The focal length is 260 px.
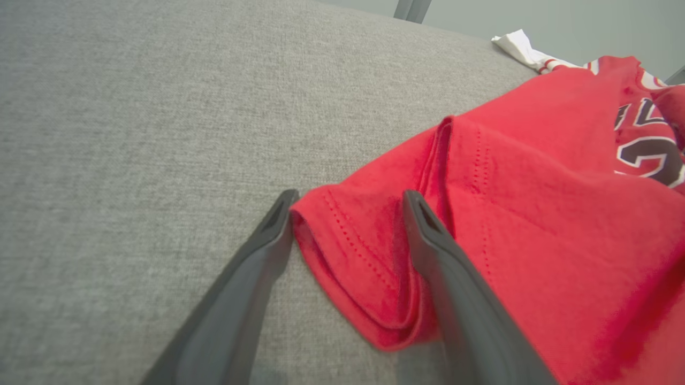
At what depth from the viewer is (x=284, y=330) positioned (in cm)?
7.4

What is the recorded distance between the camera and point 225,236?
0.085 m

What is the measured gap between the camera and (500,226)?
0.102 meters

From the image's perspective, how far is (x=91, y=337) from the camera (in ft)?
0.207

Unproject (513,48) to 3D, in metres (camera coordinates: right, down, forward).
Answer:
(0.170, -0.134, 0.251)

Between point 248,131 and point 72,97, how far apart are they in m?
0.076

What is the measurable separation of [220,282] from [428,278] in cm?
6.0

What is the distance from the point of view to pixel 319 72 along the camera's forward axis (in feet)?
0.493

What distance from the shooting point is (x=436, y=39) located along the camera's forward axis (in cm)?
23.8

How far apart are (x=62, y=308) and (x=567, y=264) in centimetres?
16.7

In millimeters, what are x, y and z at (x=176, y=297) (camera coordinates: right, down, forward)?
(-47, 32, 73)

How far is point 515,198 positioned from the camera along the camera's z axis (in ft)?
0.352

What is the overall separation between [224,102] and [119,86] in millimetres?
47

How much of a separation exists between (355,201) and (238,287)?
0.161 ft

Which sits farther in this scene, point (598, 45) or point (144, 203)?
point (598, 45)

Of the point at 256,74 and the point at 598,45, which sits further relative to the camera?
the point at 598,45

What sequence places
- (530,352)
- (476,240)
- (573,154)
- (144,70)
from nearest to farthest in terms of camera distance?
1. (530,352)
2. (476,240)
3. (144,70)
4. (573,154)

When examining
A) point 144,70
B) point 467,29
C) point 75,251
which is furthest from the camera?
point 467,29

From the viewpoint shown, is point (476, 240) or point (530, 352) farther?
point (476, 240)

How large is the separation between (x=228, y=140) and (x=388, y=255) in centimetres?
7.8

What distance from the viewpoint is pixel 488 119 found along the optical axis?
0.146 m

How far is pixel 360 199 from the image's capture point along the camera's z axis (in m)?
0.099

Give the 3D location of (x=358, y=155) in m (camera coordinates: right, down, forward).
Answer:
(0.008, -0.013, 0.118)
